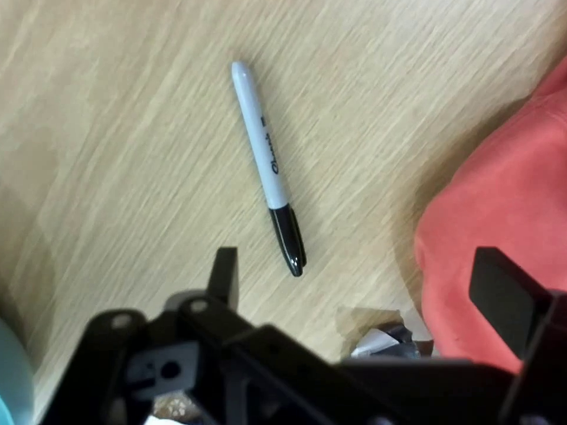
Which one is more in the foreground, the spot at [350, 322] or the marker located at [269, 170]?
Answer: The marker located at [269, 170].
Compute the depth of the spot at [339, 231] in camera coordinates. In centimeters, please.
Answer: 27.3 cm.
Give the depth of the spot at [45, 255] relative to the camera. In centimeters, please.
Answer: 26.5 cm.
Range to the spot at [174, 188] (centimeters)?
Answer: 25.5 cm.
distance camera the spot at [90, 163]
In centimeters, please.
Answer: 24.7 cm.
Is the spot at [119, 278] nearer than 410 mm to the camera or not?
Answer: Yes.
